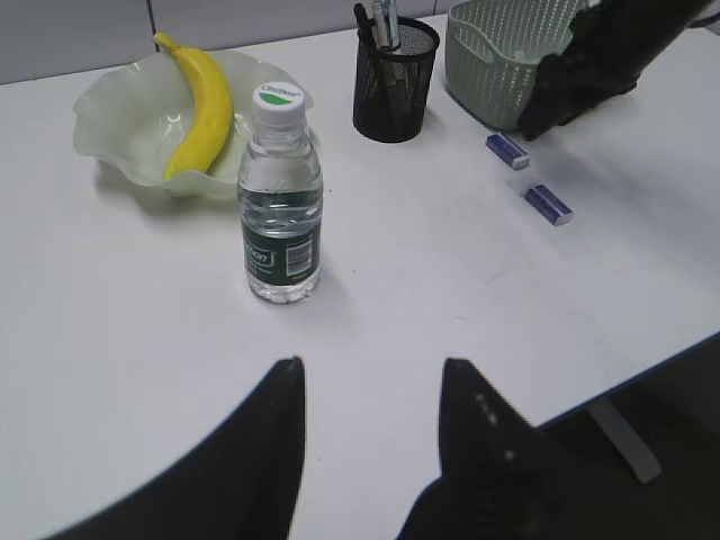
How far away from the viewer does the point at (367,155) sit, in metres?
0.572 metres
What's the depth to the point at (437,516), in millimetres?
332 millimetres
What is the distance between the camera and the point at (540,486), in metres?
0.072 metres
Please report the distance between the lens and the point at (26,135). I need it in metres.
0.551 metres
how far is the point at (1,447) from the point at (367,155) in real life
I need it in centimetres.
39.0 centimetres
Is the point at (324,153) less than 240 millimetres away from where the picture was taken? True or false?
false
